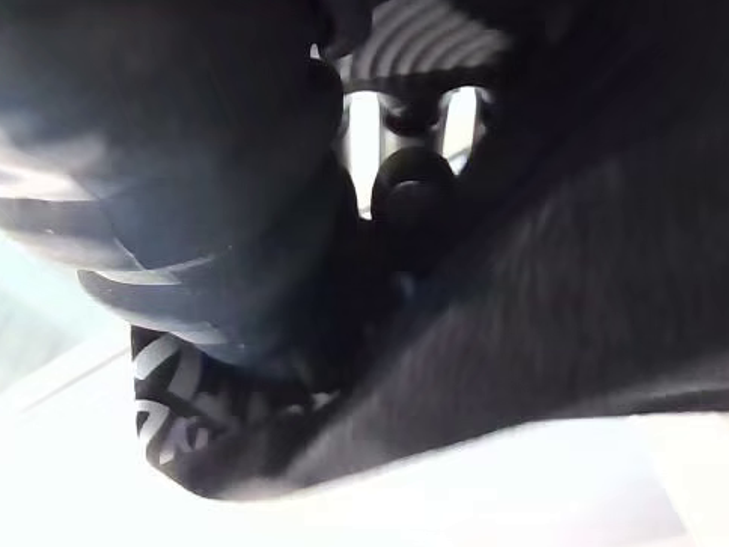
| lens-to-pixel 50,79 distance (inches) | 1.6 |
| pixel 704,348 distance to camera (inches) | 1.8 |
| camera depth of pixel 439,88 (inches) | 3.5 |
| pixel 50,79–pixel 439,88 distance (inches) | 2.5 |
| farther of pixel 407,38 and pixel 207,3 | pixel 407,38 |
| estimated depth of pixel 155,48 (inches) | 1.7 |
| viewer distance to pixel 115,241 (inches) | 2.2 |
